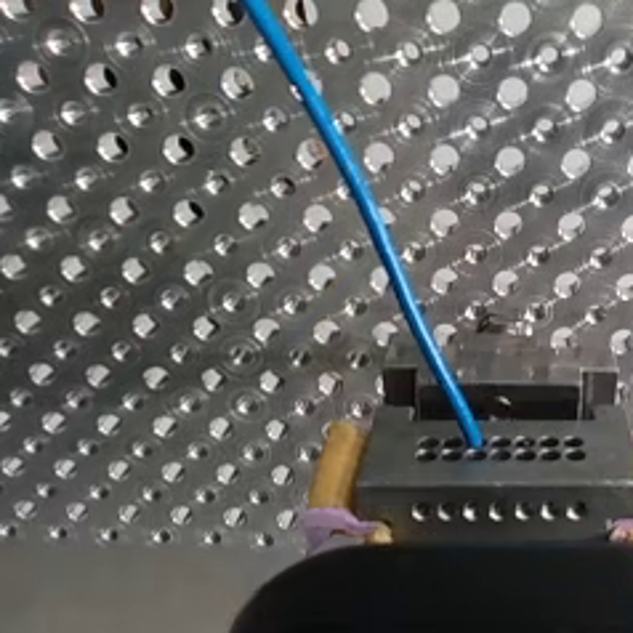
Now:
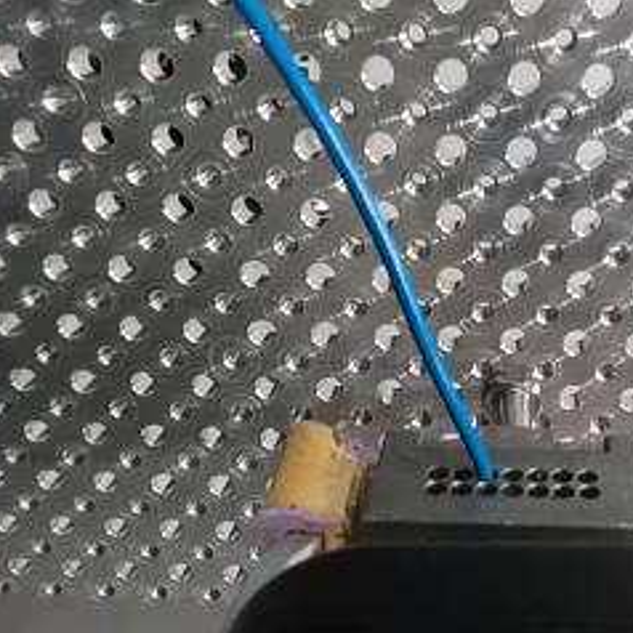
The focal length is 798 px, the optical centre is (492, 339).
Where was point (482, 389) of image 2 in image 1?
[476, 330]
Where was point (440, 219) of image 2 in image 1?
[433, 160]
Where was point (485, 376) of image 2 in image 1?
[478, 318]
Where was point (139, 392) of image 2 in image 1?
[141, 334]
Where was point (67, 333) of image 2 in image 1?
[71, 275]
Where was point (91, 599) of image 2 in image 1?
[96, 543]
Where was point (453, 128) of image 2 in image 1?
[445, 68]
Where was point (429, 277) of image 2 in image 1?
[423, 219]
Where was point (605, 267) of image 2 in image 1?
[595, 208]
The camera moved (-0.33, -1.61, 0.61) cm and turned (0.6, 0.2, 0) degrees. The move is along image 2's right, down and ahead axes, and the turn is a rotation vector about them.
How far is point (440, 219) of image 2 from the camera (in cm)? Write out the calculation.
Same point in image 1: (433, 160)
Lens distortion: small
Without the rotation = (433, 160) rotated by (-0.6, -0.2, 0) degrees = (430, 169)
Parallax in y = 169 - 219 = -50 px
Pixels from centre = 169 - 339 = -170 px
Depth = (focal length * move down - pixels from centre * move ahead) / parallax = (798 * (-1.61) - (-170) * 0.61) / (-50) = (-1284.78 - (-103.7)) / (-50) = -1181.08 / (-50) = 23.6 cm
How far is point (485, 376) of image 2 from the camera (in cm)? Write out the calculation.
Same point in image 1: (478, 318)
Lens distortion: small
Without the rotation = (478, 318) rotated by (-0.6, -0.2, 0) degrees = (475, 326)
Parallax in y = 326 - 376 = -50 px
Pixels from centre = 326 - 339 = -13 px
Depth = (focal length * move down - pixels from centre * move ahead) / parallax = (798 * (-1.61) - (-13) * 0.61) / (-50) = (-1284.78 - (-7.93)) / (-50) = -1276.85 / (-50) = 25.5 cm
